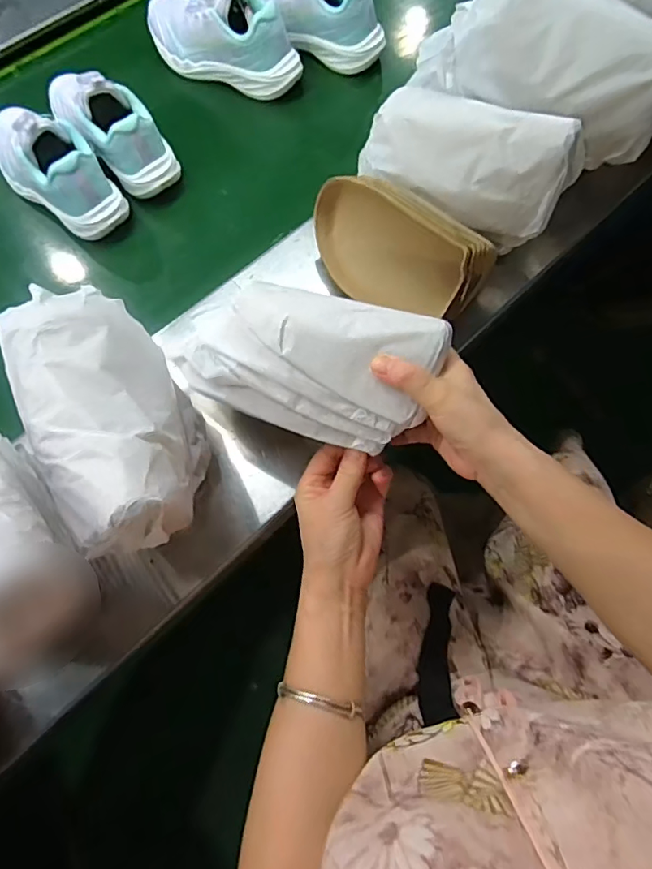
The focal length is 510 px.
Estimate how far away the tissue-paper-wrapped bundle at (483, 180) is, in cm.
51.0
